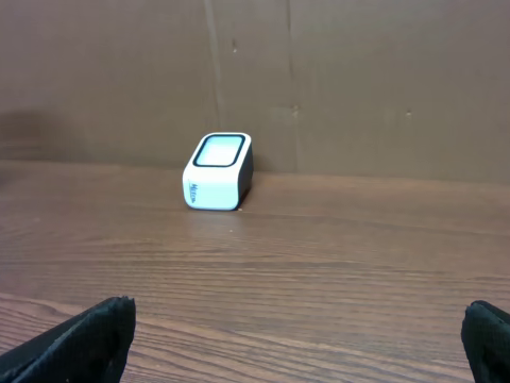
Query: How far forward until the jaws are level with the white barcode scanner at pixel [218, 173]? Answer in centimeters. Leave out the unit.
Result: 40.2
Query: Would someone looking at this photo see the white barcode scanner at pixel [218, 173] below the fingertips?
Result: no
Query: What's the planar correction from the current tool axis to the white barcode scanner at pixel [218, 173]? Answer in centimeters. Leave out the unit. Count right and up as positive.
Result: [-12.3, -11.9]
